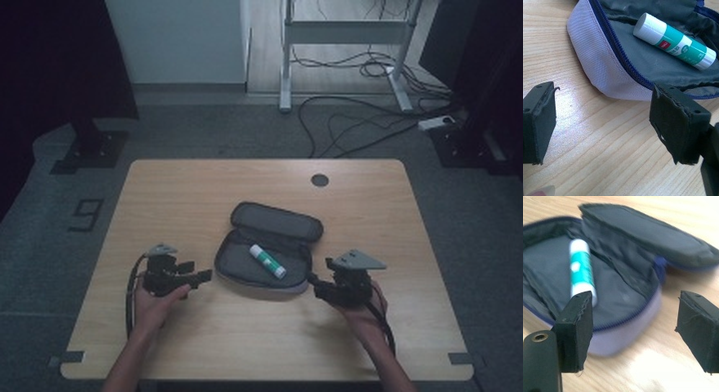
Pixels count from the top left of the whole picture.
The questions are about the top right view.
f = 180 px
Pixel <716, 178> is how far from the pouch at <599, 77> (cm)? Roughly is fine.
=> About 9 cm
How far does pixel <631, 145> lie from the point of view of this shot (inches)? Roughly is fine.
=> About 6 in
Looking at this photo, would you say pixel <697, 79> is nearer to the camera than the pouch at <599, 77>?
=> No
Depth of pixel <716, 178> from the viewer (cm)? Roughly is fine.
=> About 7 cm
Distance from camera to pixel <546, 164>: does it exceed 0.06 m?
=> Yes
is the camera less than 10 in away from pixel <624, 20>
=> Yes
